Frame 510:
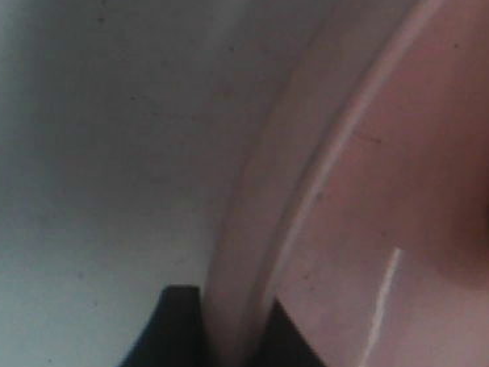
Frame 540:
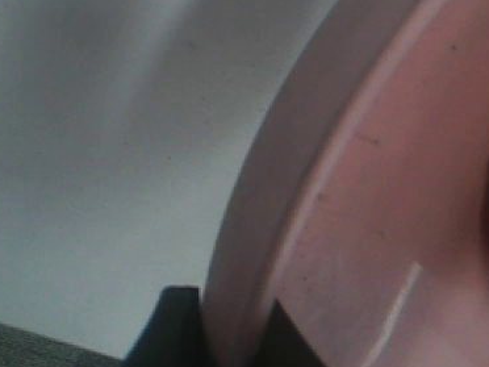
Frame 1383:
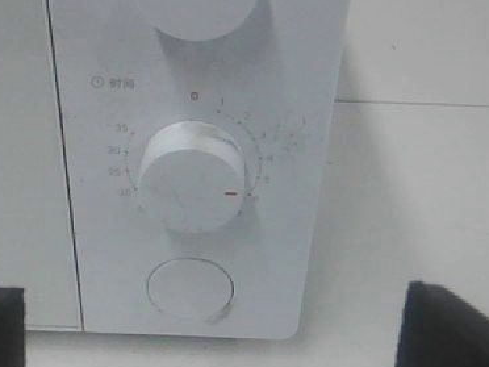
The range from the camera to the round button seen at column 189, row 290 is twenty-seven centimetres.
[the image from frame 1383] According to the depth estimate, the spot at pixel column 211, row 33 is nineteen centimetres from the camera.
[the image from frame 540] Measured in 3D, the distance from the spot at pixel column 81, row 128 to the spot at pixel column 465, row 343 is twelve centimetres.
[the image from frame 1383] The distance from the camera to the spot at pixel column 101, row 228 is twenty-five centimetres.
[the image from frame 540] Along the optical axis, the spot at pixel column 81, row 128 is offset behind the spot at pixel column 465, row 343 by three centimetres.
